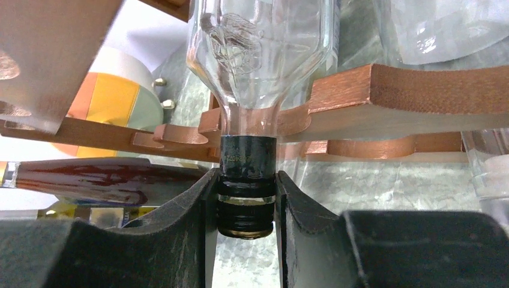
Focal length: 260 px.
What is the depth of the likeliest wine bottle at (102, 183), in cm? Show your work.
Real span ≈ 6.4 cm
Opposite edges: (102, 203), (103, 158)
Span in pixels = √((103 - 102)² + (203 - 158)²) = 45 px
Distance from the camera = focal length · real span / span in pixels = 260 · 6.4 / 45 = 37.0 cm
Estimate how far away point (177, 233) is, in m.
0.070
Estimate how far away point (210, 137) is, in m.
0.181
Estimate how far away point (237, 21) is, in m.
0.117
